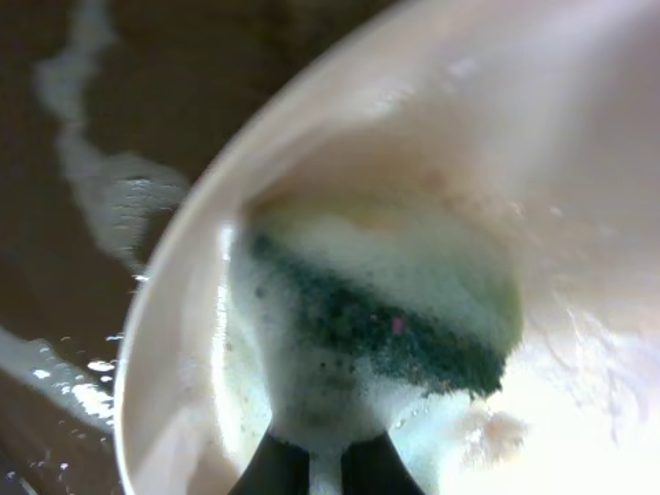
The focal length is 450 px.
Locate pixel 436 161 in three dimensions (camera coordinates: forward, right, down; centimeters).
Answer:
(7.5, 1.8, -1.4)

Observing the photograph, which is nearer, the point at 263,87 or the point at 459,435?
the point at 263,87

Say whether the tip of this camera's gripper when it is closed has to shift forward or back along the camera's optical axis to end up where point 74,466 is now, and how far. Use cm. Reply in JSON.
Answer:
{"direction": "forward", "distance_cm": 2.0}

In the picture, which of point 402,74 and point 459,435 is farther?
point 459,435

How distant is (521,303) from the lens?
8.5cm

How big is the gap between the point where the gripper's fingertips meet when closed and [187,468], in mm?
39

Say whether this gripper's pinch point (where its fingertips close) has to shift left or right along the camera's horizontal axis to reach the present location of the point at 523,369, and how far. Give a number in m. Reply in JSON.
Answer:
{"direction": "right", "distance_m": 0.040}

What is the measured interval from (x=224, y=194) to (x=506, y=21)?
52 mm

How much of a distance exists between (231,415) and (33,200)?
0.059m

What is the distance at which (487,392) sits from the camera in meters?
0.090

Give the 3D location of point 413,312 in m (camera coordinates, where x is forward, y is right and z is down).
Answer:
(0.080, 0.015, 0.012)

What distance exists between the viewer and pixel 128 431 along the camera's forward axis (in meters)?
0.099

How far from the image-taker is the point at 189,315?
90 millimetres

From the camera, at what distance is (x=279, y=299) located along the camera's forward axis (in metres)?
0.079

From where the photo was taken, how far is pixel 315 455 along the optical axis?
6.6cm

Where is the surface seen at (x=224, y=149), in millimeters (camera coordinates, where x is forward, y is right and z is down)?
(78, -18, -17)

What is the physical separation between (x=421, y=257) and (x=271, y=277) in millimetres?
27

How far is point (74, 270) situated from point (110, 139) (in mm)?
29

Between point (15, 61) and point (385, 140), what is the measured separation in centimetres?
6.2

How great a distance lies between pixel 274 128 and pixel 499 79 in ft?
0.119

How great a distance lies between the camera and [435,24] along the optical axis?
2.59 inches

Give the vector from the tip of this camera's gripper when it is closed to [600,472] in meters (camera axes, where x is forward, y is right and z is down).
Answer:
(0.004, 0.062, 0.017)

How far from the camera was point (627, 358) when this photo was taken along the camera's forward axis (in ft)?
0.291

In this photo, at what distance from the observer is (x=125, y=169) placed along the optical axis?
0.080 meters

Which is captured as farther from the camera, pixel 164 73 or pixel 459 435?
pixel 459 435
